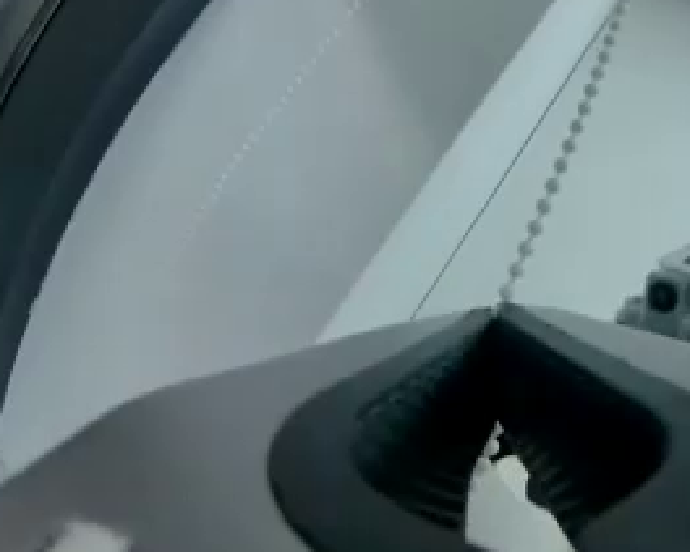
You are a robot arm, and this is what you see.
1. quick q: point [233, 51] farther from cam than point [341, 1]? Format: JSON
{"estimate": true}
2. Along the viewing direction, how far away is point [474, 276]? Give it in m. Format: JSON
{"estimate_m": 1.59}
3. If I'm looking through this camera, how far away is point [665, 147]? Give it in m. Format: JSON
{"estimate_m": 1.33}
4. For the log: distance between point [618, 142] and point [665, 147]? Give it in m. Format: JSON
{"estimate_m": 0.24}
